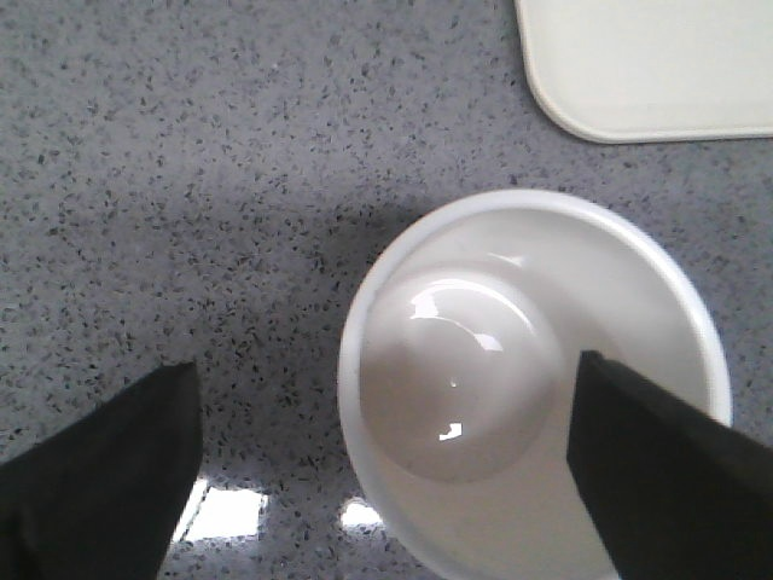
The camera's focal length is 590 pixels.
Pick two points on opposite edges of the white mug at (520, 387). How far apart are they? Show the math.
Physical span ≈ 9.4 cm
Endpoints: (405, 545), (638, 228)
Span in the image = √((638 - 405)² + (545 - 228)²) = 393 px
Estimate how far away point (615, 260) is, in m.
0.16
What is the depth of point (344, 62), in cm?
24.0
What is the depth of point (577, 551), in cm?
14.9
